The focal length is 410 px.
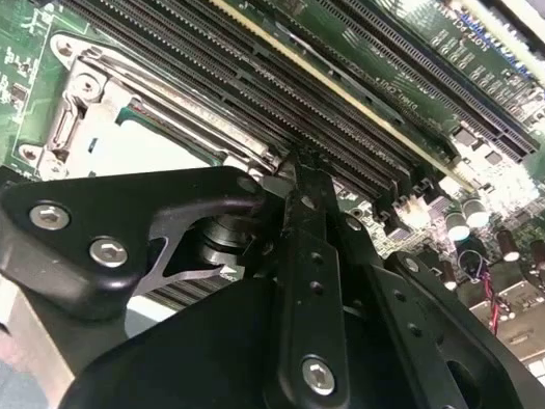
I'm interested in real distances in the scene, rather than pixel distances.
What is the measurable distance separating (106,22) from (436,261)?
159mm

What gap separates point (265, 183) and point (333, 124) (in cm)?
4.1

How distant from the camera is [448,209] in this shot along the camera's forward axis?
167 mm

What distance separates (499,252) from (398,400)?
0.411 feet

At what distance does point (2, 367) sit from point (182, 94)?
0.14 m

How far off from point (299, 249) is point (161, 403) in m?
0.04

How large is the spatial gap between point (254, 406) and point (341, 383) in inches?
0.53

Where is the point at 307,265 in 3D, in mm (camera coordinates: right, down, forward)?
(7, 13, 87)

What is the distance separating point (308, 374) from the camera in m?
0.06

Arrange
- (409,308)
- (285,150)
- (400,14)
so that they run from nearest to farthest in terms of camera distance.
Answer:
(409,308)
(400,14)
(285,150)

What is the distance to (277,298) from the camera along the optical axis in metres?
0.08

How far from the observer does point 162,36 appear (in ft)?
0.43

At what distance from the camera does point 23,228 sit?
0.07 metres

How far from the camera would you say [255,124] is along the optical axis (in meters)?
0.15

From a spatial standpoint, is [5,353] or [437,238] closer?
[5,353]

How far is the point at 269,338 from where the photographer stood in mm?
72

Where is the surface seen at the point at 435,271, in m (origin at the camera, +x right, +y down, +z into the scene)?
(0.071, 0.029, 0.179)

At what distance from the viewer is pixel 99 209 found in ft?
0.25

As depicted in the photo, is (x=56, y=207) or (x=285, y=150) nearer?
(x=56, y=207)

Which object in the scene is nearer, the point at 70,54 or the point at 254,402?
the point at 254,402

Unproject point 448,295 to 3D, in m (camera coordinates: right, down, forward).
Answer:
(0.047, 0.024, 0.109)

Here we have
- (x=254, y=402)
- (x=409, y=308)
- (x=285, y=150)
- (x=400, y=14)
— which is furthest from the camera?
(x=285, y=150)

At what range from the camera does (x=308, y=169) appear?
0.14m
